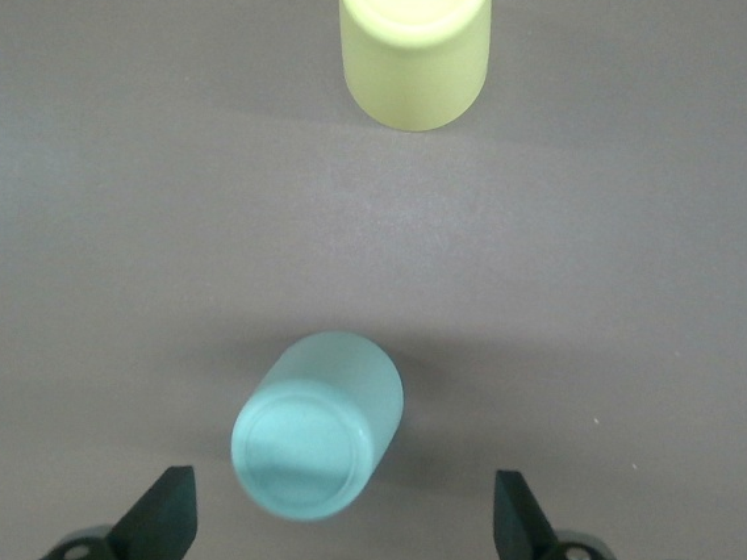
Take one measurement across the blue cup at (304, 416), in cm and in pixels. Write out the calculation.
True size ≈ 5.5 cm
Opposite edges: (259, 386), (376, 464)
Apparent size = √((376 - 259)² + (464 - 386)²) = 141 px
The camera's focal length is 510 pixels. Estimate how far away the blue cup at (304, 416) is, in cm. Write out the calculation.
Depth = focal length × true size / apparent size = 510 × 5.5 / 141 = 19.9 cm
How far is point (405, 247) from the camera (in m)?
0.273
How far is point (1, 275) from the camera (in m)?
0.288
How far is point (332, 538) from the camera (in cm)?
28.3
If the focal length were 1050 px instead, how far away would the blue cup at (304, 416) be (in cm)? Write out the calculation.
Depth = focal length × true size / apparent size = 1050 × 5.5 / 141 = 41.0 cm
